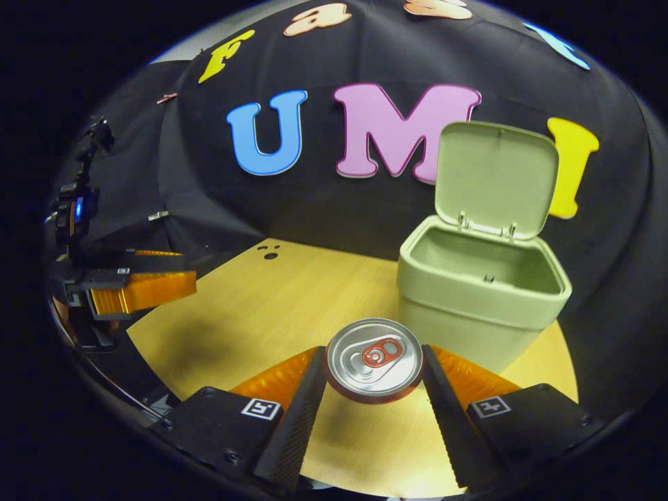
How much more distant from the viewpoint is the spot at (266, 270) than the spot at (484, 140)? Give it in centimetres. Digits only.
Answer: 52.2
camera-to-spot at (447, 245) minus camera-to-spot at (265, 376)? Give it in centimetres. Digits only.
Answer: 26.1
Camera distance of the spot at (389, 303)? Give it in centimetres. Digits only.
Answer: 54.0
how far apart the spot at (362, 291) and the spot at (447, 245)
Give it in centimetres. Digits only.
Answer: 30.2
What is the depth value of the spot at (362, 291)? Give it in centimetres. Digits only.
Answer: 60.0
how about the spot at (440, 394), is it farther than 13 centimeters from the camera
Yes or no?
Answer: no
